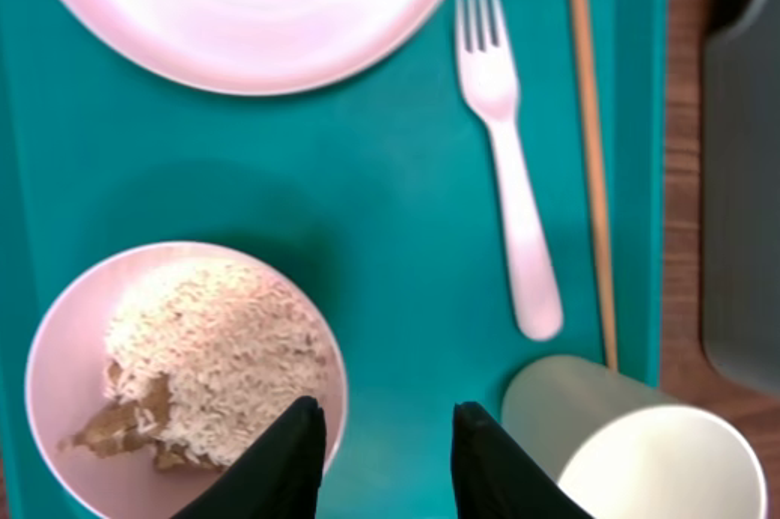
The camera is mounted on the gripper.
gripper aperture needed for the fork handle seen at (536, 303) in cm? A gripper closing on the fork handle seen at (536, 303) needs an opening of about 1.8 centimeters.
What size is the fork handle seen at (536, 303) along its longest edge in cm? In real life, the fork handle seen at (536, 303) is about 10.5 centimeters long.
